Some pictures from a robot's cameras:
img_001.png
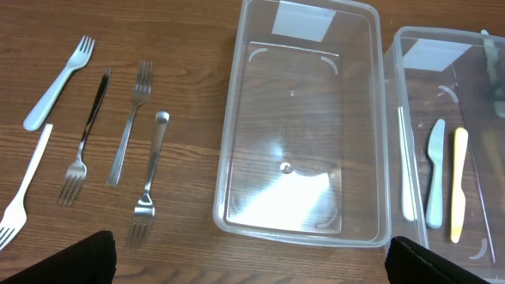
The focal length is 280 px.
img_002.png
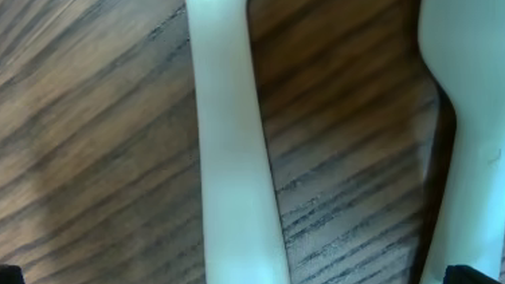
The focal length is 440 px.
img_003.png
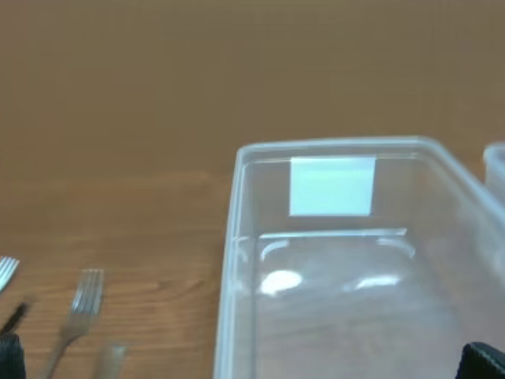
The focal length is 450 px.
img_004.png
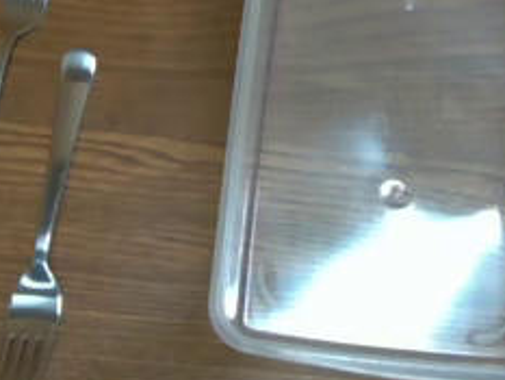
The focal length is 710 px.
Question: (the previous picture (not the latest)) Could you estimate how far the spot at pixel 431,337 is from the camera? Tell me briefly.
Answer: Depth: 0.333 metres.

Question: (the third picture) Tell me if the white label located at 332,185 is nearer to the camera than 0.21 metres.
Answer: no

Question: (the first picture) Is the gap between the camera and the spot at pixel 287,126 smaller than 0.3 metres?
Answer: no

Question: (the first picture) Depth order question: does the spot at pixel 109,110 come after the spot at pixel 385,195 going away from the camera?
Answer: yes

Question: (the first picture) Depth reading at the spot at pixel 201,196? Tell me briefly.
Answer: Approximately 0.371 metres.

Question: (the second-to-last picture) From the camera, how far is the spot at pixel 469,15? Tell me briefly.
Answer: Roughly 0.544 metres from the viewpoint.

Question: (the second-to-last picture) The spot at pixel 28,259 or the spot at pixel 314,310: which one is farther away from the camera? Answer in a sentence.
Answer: The spot at pixel 28,259, it's more distant.

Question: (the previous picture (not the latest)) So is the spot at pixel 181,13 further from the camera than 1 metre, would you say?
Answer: no

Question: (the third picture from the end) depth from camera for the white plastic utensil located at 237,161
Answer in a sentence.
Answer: It's about 0.104 metres away.

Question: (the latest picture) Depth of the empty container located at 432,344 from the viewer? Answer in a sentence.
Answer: The empty container located at 432,344 sits about 0.370 metres away.

